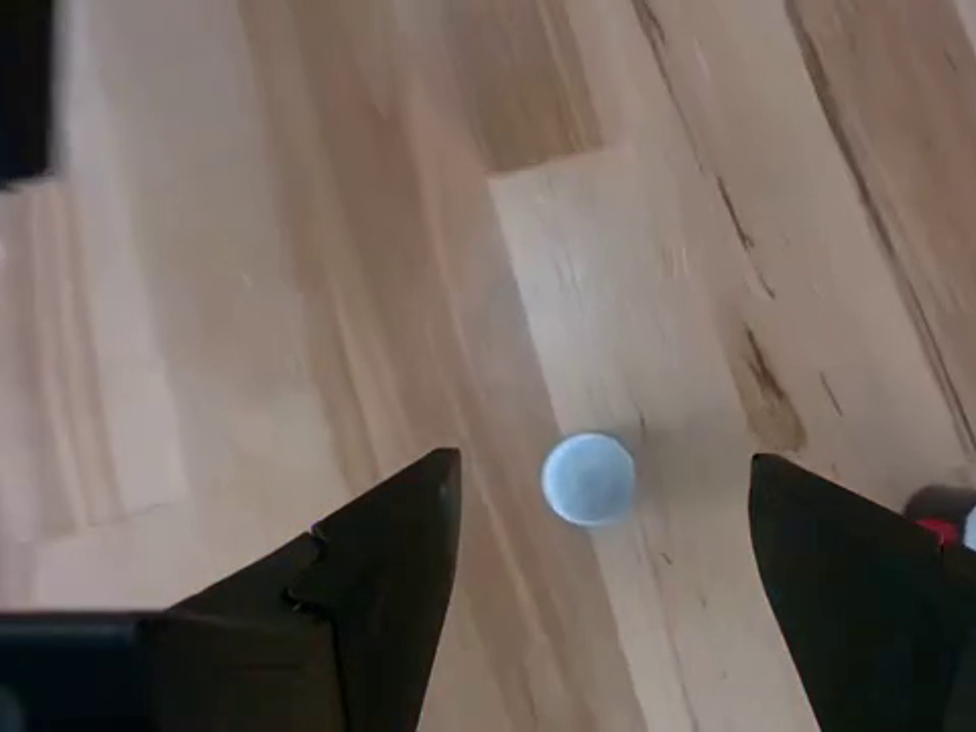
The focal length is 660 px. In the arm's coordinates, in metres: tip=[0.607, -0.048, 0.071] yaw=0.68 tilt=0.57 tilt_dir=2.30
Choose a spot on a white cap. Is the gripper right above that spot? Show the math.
White cap: at (590, 478)
Going straight down, the gripper lands at: (616, 488)
Offset right in the picture ≈ -0.005 m
Offset up in the picture ≈ 0.002 m
Picture right, in the arm's axes = (cos(yaw), sin(yaw)) = (cos(0.68), sin(0.68)) = (0.778, 0.629)
Picture up, in the arm's axes = (-sin(yaw), cos(yaw)) = (-0.629, 0.778)
Move = offset right · picture right + offset up · picture up = -0.005 · (0.778, 0.629) + 0.002 · (-0.629, 0.778) = (-0.005, -0.002) m
Goal = tip + move = (0.607, -0.048) + (-0.005, -0.002) = (0.602, -0.050) m
Length of the move = √((-0.005)² + (-0.002)²) = 0.005 m
Lined up (within 0.02 m)? 0.005 < 0.02, so yes
